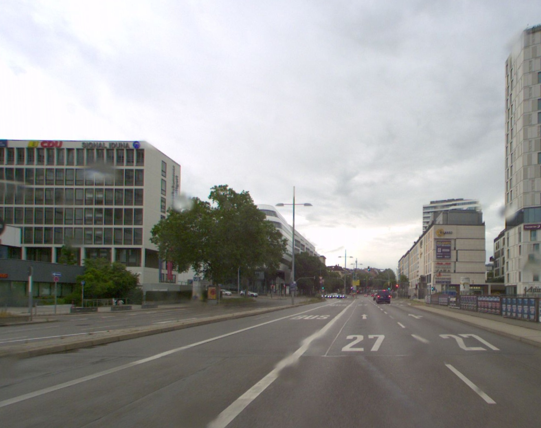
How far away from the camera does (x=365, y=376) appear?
659cm

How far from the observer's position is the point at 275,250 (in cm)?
8048

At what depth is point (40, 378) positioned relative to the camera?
26.3 feet

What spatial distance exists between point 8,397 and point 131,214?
232ft

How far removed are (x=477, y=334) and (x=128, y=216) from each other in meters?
69.8

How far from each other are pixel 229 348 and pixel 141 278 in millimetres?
64901

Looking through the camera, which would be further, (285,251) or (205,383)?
(285,251)

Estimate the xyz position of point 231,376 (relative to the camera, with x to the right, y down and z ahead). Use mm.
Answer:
(-717, 2999, 7355)

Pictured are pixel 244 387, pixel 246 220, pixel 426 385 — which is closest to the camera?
pixel 426 385

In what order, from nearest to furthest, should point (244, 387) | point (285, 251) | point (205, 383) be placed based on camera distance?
point (244, 387), point (205, 383), point (285, 251)

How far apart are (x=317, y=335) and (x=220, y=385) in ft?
25.2

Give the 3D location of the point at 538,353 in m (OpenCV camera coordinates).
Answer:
(6.53, 3.26, 8.14)

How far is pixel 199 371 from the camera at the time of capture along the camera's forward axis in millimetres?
8006

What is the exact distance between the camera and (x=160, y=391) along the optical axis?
6.40 metres

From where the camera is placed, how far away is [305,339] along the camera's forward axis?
41.6ft

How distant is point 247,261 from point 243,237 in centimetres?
398

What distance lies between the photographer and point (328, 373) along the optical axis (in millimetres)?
7086

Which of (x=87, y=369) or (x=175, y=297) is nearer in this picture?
(x=87, y=369)

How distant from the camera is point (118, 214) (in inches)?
2992

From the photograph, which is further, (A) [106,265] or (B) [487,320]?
(A) [106,265]

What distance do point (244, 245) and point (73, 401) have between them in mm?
54951

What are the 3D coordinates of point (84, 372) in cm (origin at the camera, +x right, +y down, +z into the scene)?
(-357, 313, 839)

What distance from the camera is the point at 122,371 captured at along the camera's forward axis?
836cm
